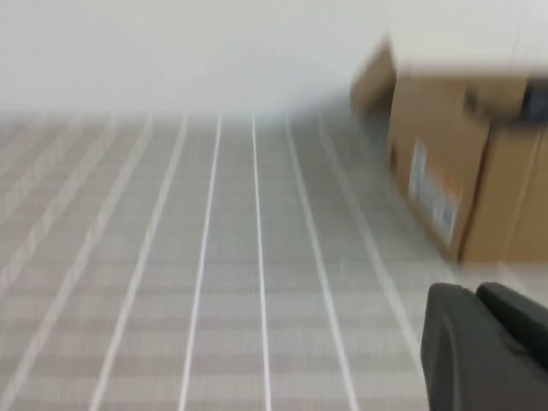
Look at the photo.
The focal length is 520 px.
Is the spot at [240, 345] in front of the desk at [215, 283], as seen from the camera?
Yes
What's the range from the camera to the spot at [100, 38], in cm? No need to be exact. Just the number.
68
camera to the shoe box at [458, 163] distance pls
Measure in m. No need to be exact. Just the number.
0.41
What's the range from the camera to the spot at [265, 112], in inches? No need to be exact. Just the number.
29
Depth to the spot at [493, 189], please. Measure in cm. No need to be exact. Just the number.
38
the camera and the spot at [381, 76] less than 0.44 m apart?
No
